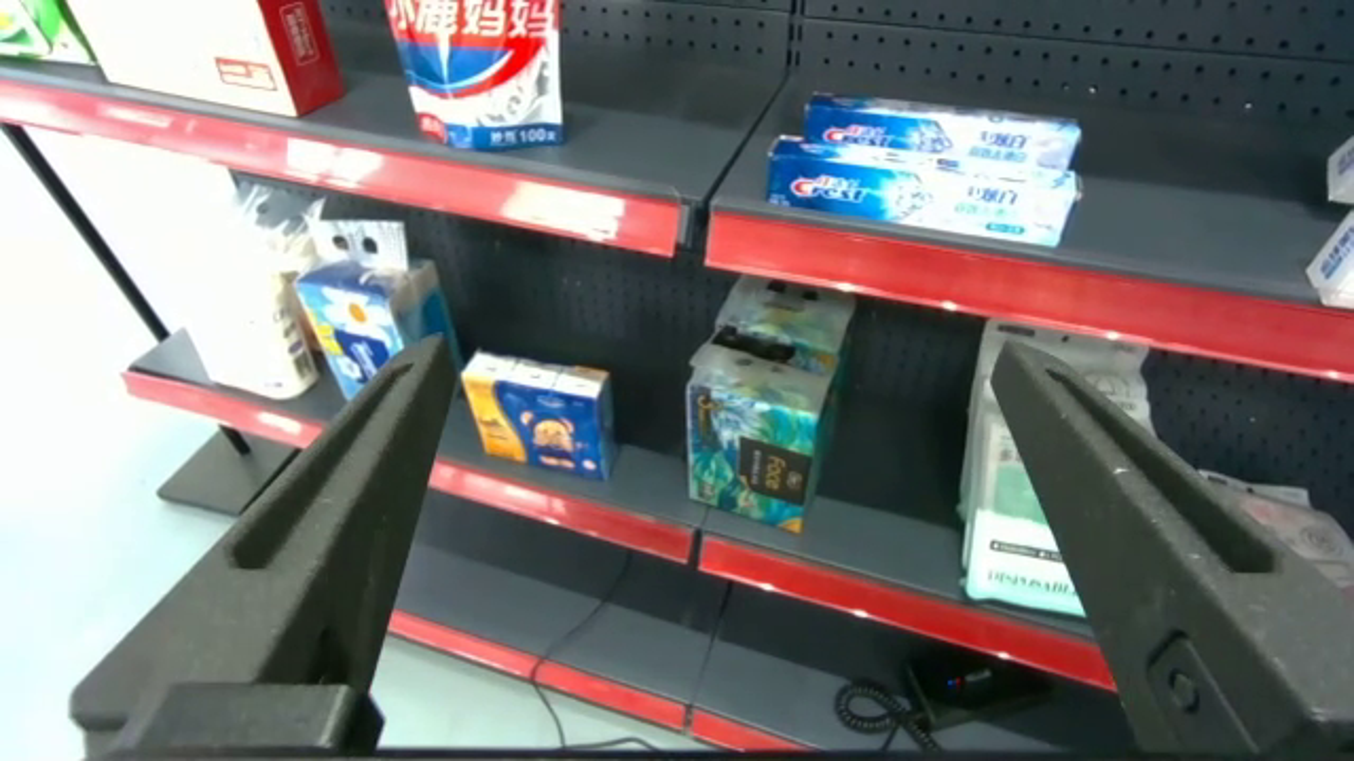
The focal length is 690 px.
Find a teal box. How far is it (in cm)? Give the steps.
Location: (373, 307)
Edges: (319, 336), (443, 302)
Size in the image = √((443 − 319)² + (336 − 302)²) = 129 px
Actual size ≈ 14.7 cm
Depth = focal length × actual size / size in the image = 690 × 14.7 / 129 = 78.6 cm
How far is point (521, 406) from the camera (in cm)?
74.8
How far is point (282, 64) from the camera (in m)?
0.570
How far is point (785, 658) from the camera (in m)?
1.015
